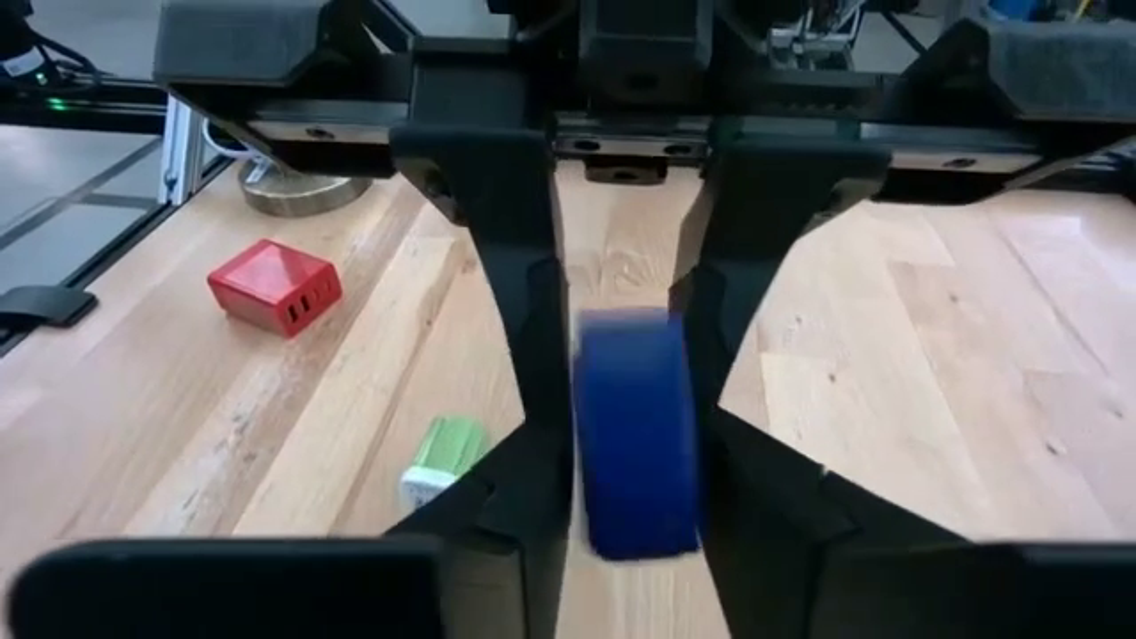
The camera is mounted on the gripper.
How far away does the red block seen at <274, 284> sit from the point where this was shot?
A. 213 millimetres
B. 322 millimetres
B
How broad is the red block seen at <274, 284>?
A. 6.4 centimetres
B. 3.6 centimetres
A
